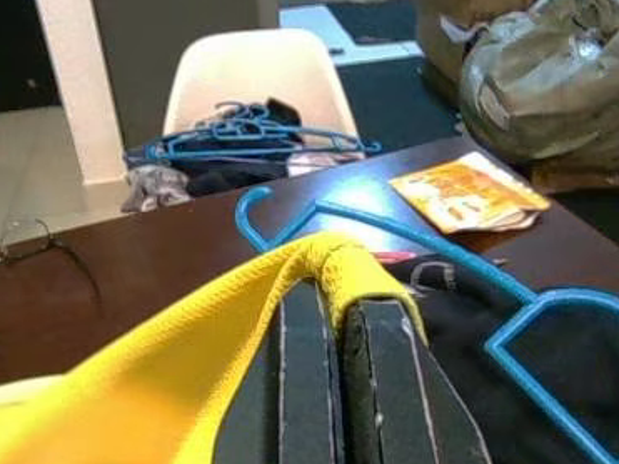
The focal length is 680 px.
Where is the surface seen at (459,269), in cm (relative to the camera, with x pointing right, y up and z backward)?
(12.7, -3.2, -58.4)

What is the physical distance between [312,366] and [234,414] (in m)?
0.011

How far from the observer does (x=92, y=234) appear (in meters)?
0.688

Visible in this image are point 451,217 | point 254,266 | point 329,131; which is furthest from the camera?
point 329,131

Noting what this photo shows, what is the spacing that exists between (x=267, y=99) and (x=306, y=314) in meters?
1.019

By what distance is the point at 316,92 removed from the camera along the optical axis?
1080mm

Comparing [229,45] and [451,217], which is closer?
[451,217]

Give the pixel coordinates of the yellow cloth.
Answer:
[75,463]

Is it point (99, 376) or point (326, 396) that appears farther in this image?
point (99, 376)

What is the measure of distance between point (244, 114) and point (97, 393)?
0.941 metres

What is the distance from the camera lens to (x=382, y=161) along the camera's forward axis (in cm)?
81.5

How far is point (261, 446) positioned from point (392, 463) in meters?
0.014

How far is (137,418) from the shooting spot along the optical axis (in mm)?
130

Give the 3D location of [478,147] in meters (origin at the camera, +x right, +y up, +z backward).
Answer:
(0.204, 0.103, -0.833)

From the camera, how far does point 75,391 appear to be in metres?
0.137

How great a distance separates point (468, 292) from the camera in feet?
1.830

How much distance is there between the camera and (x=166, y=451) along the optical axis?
5.12 inches

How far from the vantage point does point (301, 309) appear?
0.091m
